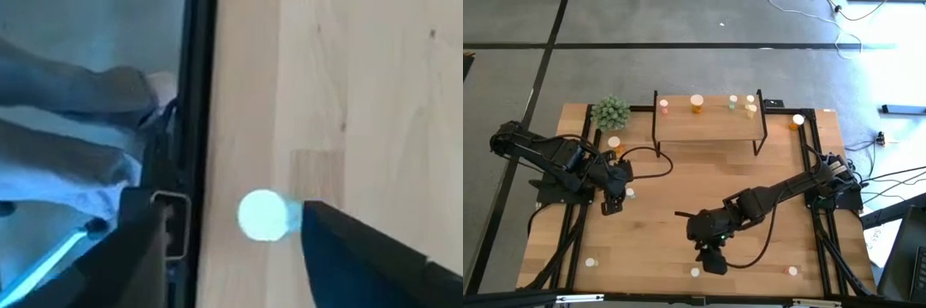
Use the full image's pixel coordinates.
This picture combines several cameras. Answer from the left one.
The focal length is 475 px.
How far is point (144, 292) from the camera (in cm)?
6.5
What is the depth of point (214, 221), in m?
0.33
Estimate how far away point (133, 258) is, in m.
0.08
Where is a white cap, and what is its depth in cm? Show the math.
Position in the image: (265, 217)
Endpoints: (269, 189), (269, 241)
Size in the image = 241 - 189 = 52 px
Actual size: about 2.7 cm
Distance = focal length * actual size / size in the image = 475 * 2.7 / 52 = 24.7 cm
